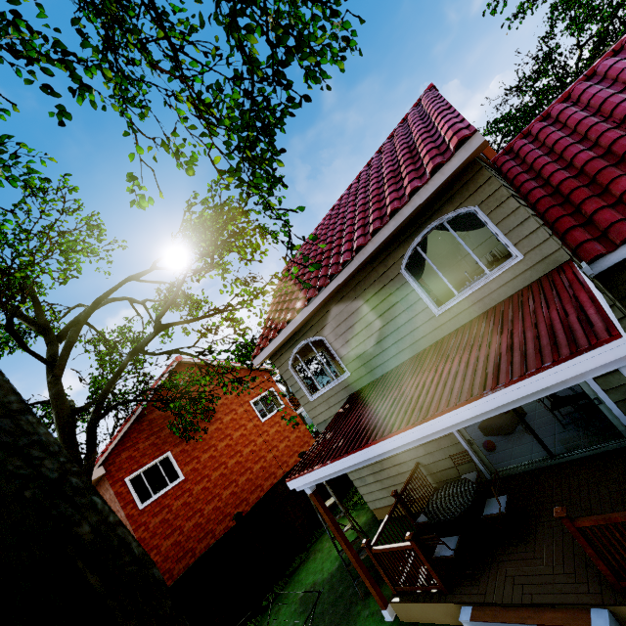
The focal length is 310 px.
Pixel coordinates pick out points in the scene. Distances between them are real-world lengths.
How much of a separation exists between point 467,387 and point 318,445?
3.96 m

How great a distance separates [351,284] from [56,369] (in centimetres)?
1114

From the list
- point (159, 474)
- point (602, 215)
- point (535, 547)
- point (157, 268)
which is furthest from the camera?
point (157, 268)

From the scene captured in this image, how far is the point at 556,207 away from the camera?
6.69 meters

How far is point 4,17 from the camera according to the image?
334 cm

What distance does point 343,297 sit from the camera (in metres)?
8.38

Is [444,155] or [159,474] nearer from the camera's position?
[444,155]

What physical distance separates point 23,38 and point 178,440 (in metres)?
15.3

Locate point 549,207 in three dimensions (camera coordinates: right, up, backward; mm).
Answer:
(5132, 2285, -6801)

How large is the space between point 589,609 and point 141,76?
10.00 meters

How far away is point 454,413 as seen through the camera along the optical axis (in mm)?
4004

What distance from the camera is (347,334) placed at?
28.2 feet

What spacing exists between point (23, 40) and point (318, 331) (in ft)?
24.6

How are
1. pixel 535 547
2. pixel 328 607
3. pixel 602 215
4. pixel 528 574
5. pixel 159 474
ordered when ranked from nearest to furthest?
pixel 528 574, pixel 535 547, pixel 602 215, pixel 328 607, pixel 159 474

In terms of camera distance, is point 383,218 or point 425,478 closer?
point 383,218

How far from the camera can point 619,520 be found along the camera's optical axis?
3.54 metres

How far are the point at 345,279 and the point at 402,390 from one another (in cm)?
306

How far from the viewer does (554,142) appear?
7402 mm

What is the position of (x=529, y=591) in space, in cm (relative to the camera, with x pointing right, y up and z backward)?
(304, -391, -440)

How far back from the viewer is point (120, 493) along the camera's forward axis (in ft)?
41.9

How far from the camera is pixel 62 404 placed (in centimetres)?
1080

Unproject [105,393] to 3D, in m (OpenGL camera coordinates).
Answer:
(-7.02, -2.73, -10.57)

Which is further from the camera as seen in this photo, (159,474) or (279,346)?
(159,474)
